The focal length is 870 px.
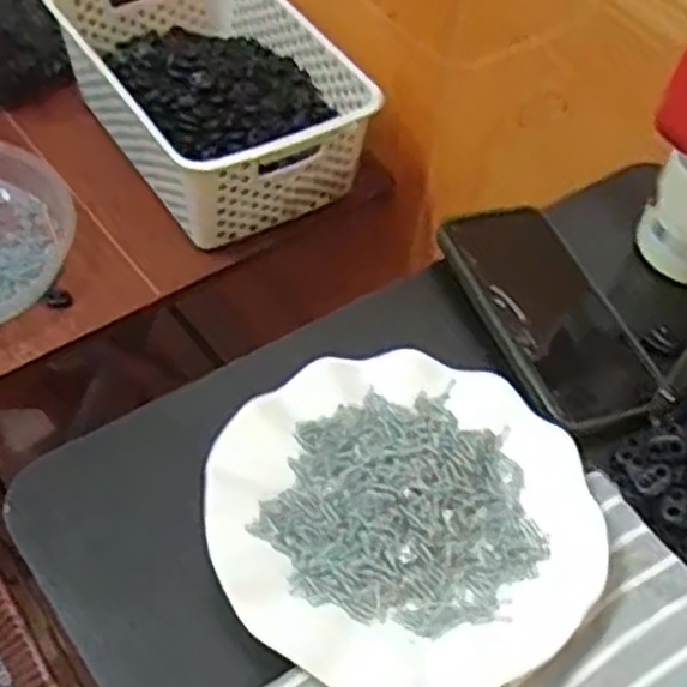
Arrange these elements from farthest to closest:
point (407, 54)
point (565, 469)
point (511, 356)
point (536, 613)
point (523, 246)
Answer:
1. point (407, 54)
2. point (523, 246)
3. point (511, 356)
4. point (565, 469)
5. point (536, 613)

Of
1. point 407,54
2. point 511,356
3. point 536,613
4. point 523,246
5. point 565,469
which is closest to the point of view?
point 536,613

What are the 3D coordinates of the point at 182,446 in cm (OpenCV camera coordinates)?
(-8.8, 5.7, 47.3)

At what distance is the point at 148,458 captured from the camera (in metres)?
0.462

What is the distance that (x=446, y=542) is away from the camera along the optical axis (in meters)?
0.409

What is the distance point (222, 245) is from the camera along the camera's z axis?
84.4cm

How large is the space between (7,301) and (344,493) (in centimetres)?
47.1

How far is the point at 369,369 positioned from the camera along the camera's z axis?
47.0 centimetres

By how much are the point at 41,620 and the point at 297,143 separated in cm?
71.8

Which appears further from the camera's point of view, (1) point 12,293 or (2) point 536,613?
(1) point 12,293

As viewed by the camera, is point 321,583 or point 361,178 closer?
point 321,583

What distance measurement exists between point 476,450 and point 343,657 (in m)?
0.130

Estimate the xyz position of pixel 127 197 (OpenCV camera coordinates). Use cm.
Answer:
(-21.1, -14.0, 86.8)

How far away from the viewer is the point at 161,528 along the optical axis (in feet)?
1.547

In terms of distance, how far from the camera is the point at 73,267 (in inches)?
32.32

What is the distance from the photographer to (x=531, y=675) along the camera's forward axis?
1.263ft

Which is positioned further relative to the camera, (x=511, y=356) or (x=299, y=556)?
(x=511, y=356)

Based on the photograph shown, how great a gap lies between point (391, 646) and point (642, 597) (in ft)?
0.416

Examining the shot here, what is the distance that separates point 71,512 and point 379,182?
0.601m

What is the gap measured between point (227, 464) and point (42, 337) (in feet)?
1.309

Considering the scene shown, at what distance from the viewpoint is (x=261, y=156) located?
2.537 feet

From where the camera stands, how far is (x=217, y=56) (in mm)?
916

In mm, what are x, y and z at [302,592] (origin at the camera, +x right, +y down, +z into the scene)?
(-19, 114, 389)
